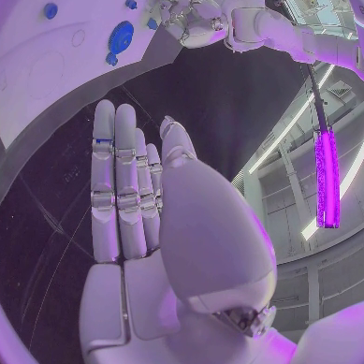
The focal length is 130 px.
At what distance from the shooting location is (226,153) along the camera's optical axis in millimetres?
1281

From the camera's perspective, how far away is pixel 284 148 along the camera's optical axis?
2056mm

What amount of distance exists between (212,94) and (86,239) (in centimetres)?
126.2

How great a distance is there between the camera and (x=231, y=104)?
104.0 cm

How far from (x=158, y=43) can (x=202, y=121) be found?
0.861m

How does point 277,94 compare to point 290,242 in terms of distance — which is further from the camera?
point 290,242

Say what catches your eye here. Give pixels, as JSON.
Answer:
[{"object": "bright purple light bar", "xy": [324, 179]}]

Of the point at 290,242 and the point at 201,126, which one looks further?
the point at 290,242

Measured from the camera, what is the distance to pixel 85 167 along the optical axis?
602mm

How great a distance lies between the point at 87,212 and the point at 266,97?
165.1 cm

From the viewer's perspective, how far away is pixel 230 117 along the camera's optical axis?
1.101 m

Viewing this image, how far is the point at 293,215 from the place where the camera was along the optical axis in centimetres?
197.1

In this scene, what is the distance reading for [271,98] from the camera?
0.977 metres

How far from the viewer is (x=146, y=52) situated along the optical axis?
313mm

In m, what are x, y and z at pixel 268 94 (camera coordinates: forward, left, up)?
(0.964, -0.866, 0.693)

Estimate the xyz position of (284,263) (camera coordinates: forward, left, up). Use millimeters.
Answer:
(1294, -1407, -957)

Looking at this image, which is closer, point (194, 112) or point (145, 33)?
point (145, 33)

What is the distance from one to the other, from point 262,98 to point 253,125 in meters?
0.250
